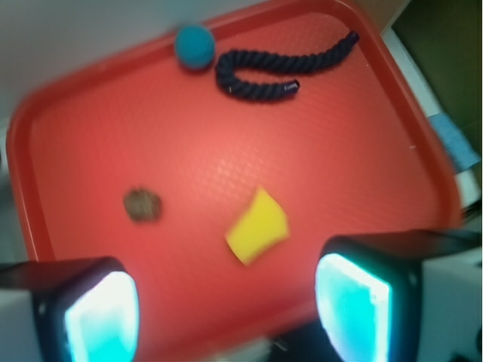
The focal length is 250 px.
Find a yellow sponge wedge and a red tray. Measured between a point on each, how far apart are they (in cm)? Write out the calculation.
Yellow sponge wedge: at (262, 226), depth ≈ 21.6 cm
Red tray: at (348, 154), depth ≈ 24.4 cm
Offset across the image ≈ 11.2 cm
Depth offset = 24.4 - 21.6 = 2.8 cm
Straight-line distance = √(offset across the image² + depth offset²) = √(11.2² + 2.8²) = 11.5 cm
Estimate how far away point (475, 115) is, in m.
0.229
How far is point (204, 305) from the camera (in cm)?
22.4
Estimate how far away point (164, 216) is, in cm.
23.7
